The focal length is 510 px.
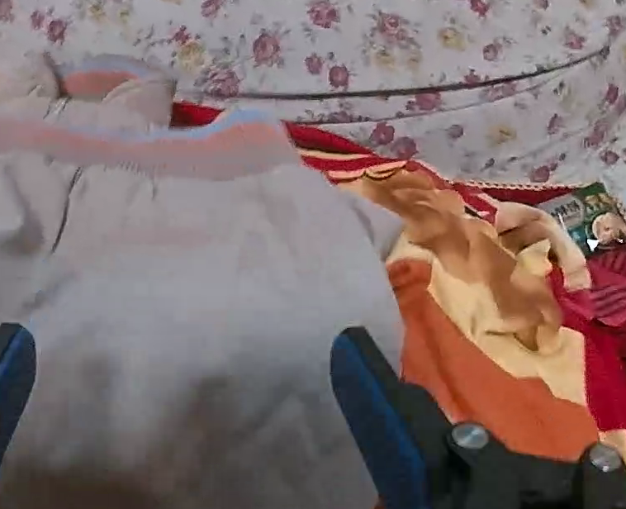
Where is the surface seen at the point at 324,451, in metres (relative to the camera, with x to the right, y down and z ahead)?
(0.007, 0.069, 0.170)

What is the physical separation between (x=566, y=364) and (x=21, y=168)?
34.8cm

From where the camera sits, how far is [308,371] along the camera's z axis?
0.186 metres

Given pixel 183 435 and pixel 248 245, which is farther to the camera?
pixel 248 245

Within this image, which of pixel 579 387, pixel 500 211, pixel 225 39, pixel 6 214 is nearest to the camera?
pixel 6 214

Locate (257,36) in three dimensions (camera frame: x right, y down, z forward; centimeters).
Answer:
(-4.2, -18.5, 40.4)

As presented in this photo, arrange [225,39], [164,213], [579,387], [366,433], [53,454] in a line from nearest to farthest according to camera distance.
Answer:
[366,433] → [53,454] → [164,213] → [579,387] → [225,39]

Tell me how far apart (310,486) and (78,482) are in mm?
77

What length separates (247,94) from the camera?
16.46 inches

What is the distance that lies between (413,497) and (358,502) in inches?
3.93

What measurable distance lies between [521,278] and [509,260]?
16 millimetres

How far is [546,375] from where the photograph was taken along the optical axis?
0.922ft

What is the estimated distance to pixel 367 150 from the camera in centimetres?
41.3

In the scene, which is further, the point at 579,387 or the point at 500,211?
the point at 500,211

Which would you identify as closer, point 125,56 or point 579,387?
point 579,387

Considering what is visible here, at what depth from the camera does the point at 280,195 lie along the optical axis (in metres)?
0.273

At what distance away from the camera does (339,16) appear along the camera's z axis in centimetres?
40.8

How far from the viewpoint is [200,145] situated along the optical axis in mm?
299

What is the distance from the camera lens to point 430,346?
0.268 metres

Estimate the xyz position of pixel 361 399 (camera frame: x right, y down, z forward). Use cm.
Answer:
(1.1, 2.9, 10.1)

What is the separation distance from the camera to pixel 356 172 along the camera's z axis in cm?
40.2

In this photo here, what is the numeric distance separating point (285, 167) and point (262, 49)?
0.172 m

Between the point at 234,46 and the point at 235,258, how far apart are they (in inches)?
9.89
